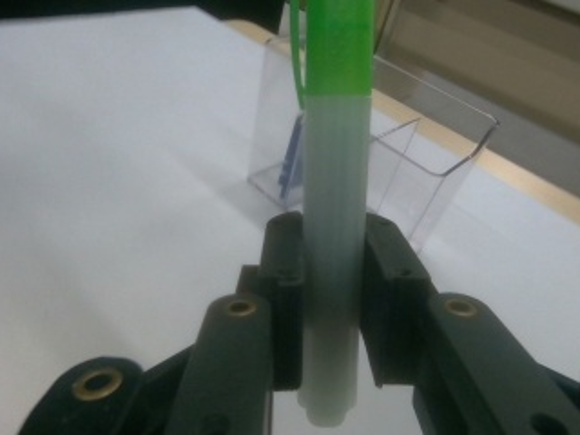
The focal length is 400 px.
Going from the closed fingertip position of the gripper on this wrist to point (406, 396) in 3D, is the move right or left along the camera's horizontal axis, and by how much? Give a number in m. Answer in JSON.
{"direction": "right", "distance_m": 0.049}

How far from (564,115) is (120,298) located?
1653 millimetres

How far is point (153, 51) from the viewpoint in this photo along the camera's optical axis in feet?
1.390

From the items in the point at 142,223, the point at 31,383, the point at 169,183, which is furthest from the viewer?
the point at 169,183

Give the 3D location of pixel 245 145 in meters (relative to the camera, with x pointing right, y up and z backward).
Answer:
(-0.037, 0.059, -0.327)

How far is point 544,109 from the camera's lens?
1.429 meters

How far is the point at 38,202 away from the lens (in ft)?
0.783

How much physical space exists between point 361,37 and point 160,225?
19.9 centimetres

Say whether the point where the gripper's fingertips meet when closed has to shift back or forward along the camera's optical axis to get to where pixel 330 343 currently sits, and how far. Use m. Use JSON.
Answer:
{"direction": "back", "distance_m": 0.024}

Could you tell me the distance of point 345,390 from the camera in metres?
0.091

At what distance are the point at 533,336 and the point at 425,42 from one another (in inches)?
62.87

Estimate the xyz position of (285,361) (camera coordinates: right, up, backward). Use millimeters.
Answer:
(-1, -27, -75)

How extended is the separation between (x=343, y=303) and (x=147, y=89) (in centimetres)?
34.0

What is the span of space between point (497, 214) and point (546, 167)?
6.633 ft

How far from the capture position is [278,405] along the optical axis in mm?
179

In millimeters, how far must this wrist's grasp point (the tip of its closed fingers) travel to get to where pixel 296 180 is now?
148

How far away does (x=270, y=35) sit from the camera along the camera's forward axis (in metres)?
0.592

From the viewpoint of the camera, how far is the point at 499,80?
1.475 m

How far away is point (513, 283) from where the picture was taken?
27.1 centimetres

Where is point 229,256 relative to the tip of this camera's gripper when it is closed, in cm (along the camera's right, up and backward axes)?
(-4.6, -1.7, -12.5)

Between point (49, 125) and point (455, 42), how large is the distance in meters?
1.586

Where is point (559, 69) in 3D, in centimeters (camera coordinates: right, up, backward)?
(93.1, 51.2, -134.6)

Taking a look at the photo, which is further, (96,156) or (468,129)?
(96,156)

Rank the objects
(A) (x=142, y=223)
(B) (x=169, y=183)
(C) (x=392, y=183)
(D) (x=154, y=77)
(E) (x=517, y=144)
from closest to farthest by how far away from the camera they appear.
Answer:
(C) (x=392, y=183) → (A) (x=142, y=223) → (B) (x=169, y=183) → (D) (x=154, y=77) → (E) (x=517, y=144)

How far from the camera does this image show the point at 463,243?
0.292m

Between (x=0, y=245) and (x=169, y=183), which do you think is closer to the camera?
(x=0, y=245)

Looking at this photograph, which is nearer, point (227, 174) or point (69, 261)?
point (69, 261)
